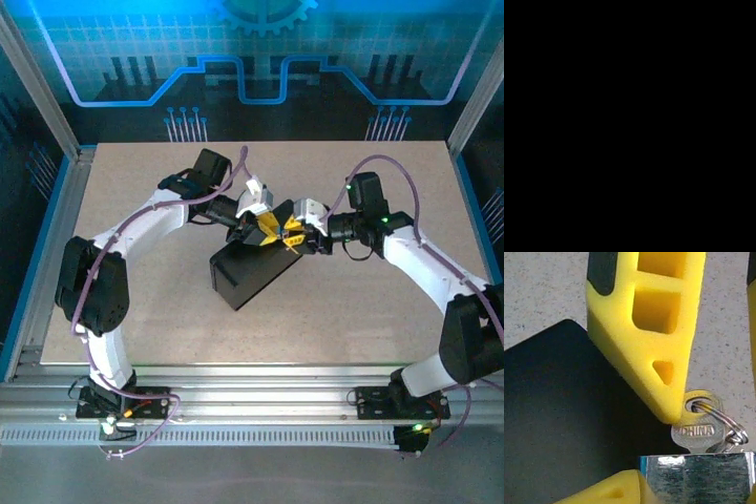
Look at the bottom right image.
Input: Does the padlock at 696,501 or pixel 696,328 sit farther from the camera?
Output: Pixel 696,328
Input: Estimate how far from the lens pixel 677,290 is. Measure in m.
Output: 0.084 meters
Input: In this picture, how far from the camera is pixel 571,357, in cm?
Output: 14.4 centimeters
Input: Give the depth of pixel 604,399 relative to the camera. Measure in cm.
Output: 13.3 centimeters
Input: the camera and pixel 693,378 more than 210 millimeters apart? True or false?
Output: True
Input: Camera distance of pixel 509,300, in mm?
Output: 414 millimeters
